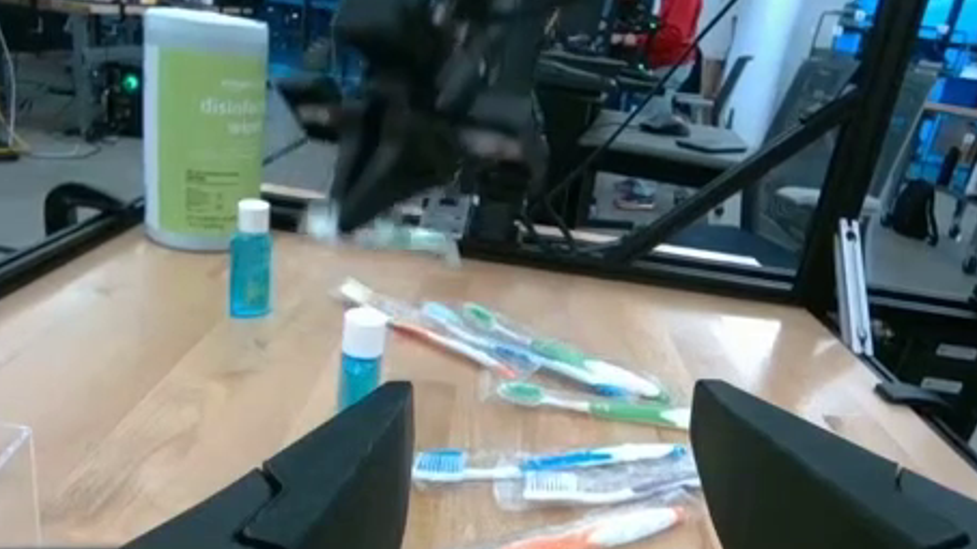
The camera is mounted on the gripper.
With respect to the gripper tips, the lateral displacement of the toothbrush at [616, 530] is 58 mm to the right.
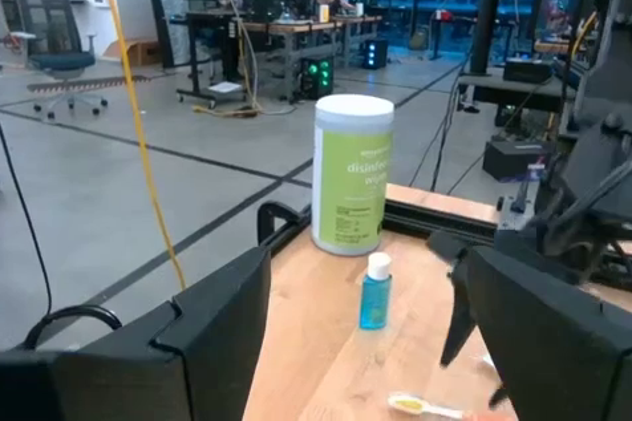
With respect to the gripper tips, the lateral displacement of the toothbrush is 56 mm to the right.
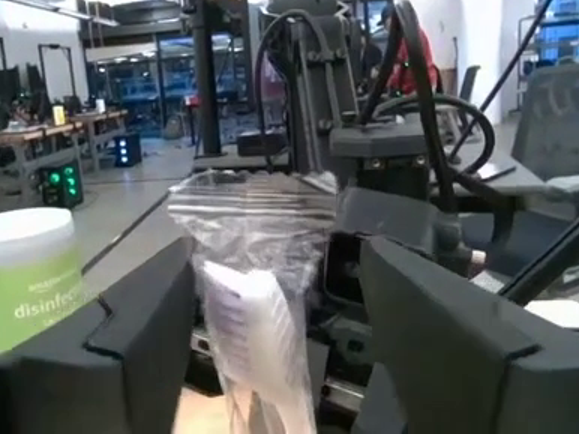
With respect to the gripper tips, the lateral displacement of the toothbrush is 5 mm to the left.
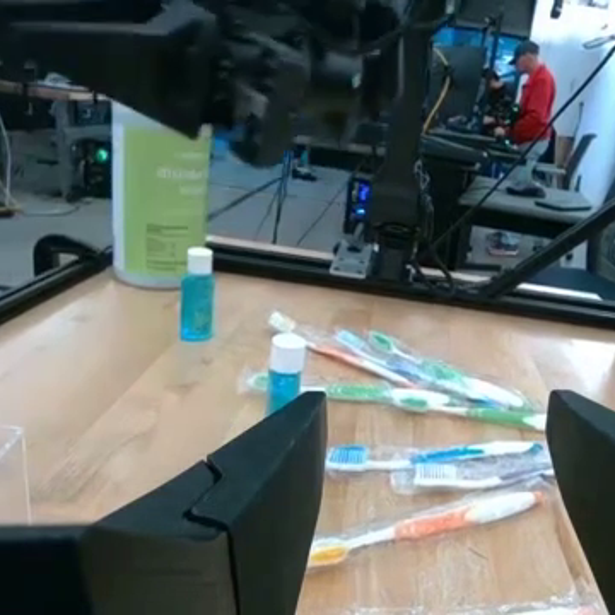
With respect to the gripper tips, the lateral displacement of the toothbrush at [499, 506] is 67 mm to the right.
